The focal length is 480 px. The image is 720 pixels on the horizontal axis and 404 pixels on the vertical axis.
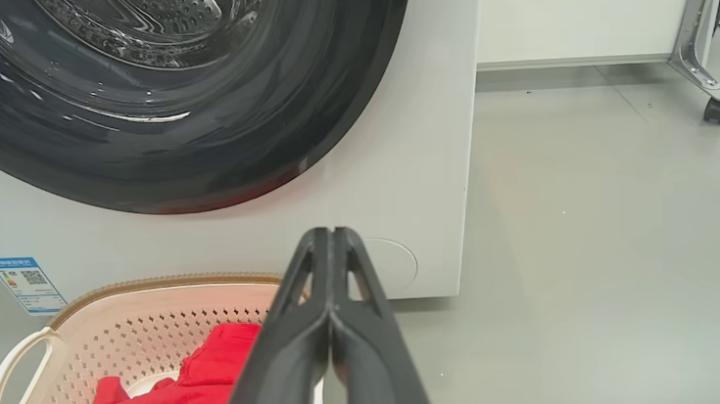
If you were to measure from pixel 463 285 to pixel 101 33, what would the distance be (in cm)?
53.4

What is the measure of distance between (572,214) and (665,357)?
0.931 ft

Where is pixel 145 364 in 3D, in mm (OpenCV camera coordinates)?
(-246, 186, 534)

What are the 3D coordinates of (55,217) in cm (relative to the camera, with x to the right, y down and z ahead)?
(-33.8, 1.7, 52.3)

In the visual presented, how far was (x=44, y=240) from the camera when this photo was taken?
0.542 m

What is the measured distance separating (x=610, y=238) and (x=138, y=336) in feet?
2.223

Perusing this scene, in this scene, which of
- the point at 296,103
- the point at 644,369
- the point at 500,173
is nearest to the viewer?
the point at 296,103

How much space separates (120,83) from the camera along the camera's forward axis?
1.501 ft

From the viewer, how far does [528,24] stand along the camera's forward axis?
3.390 ft

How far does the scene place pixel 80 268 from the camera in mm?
565

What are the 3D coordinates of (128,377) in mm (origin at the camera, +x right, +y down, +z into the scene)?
(-264, 200, 530)

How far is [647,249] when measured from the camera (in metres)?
0.721

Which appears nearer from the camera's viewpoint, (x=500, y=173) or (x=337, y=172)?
(x=337, y=172)

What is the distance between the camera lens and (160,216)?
523 mm

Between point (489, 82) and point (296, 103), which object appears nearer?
point (296, 103)

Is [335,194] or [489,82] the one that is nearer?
[335,194]

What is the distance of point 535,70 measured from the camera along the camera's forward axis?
1.175 meters

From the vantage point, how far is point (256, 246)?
550mm

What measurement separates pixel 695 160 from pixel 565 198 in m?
0.280

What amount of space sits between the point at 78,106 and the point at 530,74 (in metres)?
1.019

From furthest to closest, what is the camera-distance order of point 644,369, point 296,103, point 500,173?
1. point 500,173
2. point 644,369
3. point 296,103

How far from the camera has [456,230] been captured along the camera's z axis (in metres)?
0.553

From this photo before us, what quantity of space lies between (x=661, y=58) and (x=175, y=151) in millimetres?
1091
